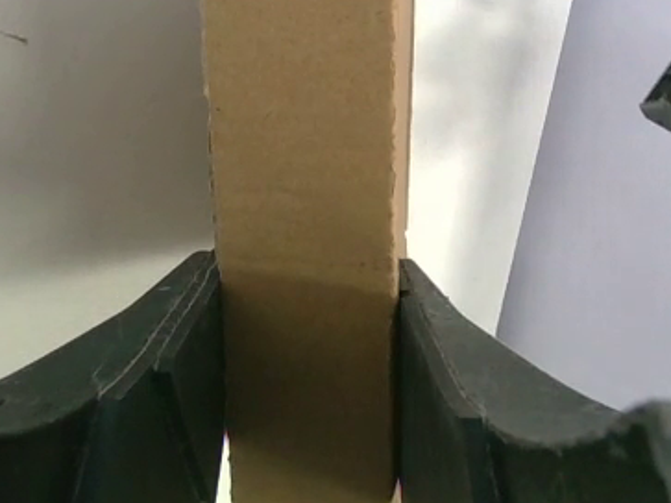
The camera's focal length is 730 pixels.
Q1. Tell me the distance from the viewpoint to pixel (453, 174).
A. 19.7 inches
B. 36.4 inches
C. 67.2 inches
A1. A.

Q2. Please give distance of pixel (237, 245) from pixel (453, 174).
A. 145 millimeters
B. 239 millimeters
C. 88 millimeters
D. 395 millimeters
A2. D.

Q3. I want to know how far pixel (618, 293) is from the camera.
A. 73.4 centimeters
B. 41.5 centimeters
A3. A.

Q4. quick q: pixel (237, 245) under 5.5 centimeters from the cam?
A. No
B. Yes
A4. A.

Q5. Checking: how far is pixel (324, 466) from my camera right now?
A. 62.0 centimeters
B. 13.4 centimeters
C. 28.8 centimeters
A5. B.

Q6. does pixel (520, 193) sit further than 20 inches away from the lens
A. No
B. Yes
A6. B.

